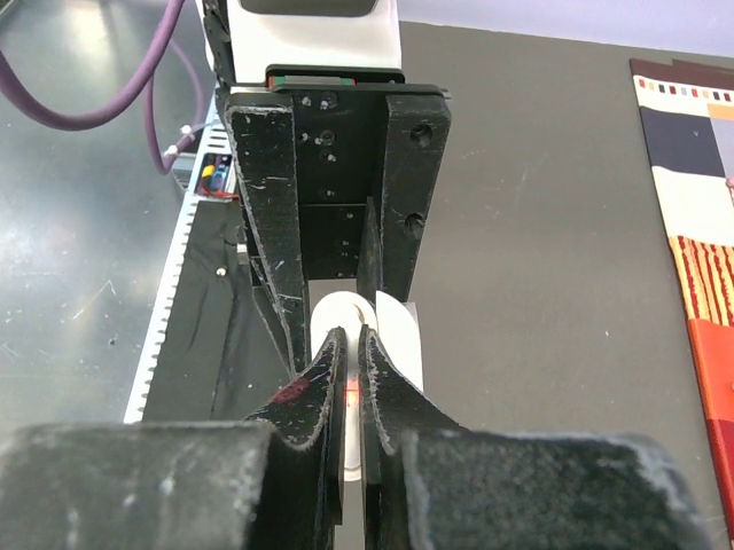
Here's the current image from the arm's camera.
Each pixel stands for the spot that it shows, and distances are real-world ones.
what is distance between point (129,295) and point (623,44)
A rough figure will do. 68 cm
Which of these is closer to the viewer: point (689,67) or point (70,67)? point (70,67)
Are the camera and point (619,287) less than 24 cm apart? Yes or no? no
Which is closer to where the photo was taken from, point (623,44) or point (129,295)? point (129,295)
Quick check: how far is point (591,261) from point (689,67)? A rough figure will do. 35 cm
